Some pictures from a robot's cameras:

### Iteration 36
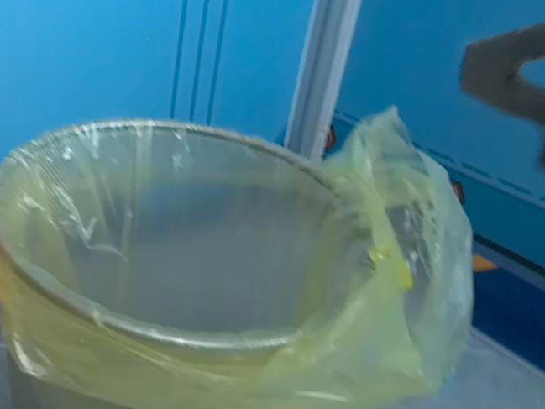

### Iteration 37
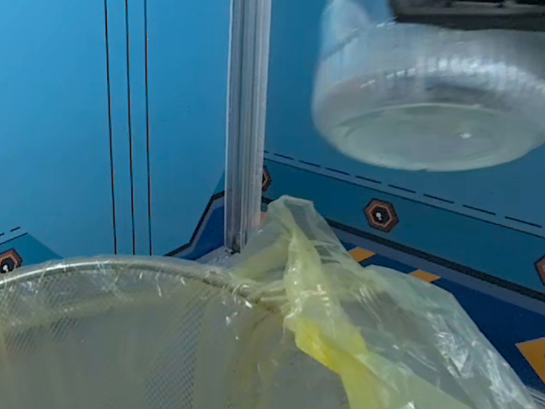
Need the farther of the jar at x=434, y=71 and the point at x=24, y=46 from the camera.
the point at x=24, y=46
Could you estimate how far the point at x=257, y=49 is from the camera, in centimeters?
92.1 cm
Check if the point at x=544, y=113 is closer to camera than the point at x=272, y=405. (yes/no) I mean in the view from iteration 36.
yes
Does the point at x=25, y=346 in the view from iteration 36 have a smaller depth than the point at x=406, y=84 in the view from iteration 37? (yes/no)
no
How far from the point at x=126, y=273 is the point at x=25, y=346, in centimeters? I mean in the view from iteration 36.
21.2 cm
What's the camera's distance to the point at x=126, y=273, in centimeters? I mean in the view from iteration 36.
51.6 cm
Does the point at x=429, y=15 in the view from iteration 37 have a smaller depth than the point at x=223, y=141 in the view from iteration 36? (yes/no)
yes
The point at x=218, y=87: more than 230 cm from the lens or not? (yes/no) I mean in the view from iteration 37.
no
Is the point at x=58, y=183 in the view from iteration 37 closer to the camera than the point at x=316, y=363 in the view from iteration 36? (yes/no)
no
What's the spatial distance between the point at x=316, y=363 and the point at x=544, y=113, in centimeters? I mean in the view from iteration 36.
14.5 cm
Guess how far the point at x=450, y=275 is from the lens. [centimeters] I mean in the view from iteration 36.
35.8 cm
